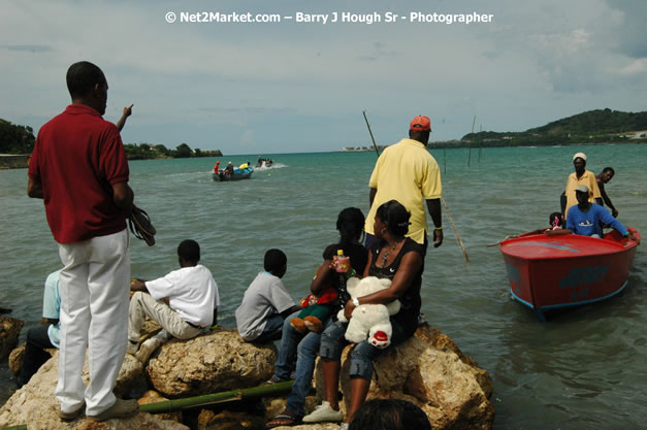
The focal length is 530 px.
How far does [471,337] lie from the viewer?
745 centimetres

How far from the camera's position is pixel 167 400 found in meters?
4.50

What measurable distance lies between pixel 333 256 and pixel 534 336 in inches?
172

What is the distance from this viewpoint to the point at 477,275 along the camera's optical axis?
10625 mm

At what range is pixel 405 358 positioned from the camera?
4188mm

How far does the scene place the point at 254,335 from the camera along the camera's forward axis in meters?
5.05

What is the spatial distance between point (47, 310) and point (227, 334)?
1740 millimetres

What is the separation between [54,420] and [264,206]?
67.5ft

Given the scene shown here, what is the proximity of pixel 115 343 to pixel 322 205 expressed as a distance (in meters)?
20.4

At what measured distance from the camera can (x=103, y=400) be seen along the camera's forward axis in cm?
339

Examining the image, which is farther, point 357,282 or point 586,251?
point 586,251

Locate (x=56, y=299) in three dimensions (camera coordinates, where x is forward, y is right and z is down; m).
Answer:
(5.09, -2.55, 0.81)

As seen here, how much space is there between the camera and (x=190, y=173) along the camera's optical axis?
61.1 meters

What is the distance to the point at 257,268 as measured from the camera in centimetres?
1164

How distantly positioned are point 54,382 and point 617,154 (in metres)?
87.8

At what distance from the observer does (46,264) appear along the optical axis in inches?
502

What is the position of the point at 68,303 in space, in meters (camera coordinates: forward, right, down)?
(3.27, -1.56, 0.54)

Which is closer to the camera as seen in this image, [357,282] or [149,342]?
[357,282]

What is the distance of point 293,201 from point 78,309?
2282 cm

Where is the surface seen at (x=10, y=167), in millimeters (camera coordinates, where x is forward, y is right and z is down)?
(76250, -44663, -6781)

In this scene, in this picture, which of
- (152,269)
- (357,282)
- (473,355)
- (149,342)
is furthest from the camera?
(152,269)

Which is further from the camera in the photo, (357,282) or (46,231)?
(46,231)

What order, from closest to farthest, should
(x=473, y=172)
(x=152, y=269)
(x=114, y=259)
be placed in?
(x=114, y=259)
(x=152, y=269)
(x=473, y=172)
